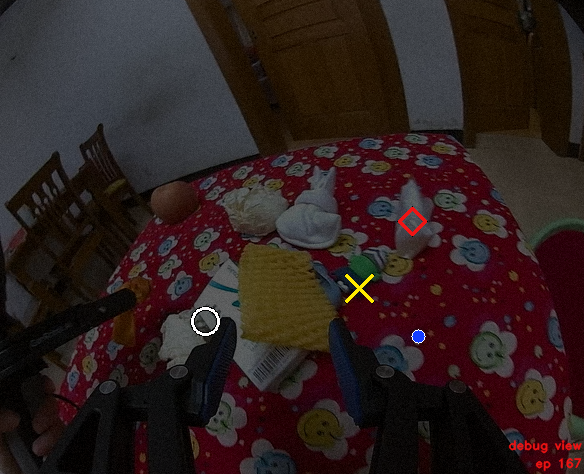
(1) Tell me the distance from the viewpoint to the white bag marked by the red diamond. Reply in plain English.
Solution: In camera coordinates, the white bag marked by the red diamond has a depth of 17.5 cm.
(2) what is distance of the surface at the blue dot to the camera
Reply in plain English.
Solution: The z-distance from the camera to the surface at the blue dot is 14.1 cm.
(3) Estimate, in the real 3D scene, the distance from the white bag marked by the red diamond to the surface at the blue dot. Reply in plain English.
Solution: The distance from the white bag marked by the red diamond to the surface at the blue dot is 8.4 cm.
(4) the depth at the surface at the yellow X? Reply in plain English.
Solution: The camera is separated from the surface at the yellow X by 17.7 cm.
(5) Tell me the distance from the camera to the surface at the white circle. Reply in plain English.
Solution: In camera coordinates, the surface at the white circle has a depth of 16.8 cm.
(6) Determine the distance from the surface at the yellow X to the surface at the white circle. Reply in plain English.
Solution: Measured point to point, the surface at the yellow X and the surface at the white circle are 11.7 cm apart.
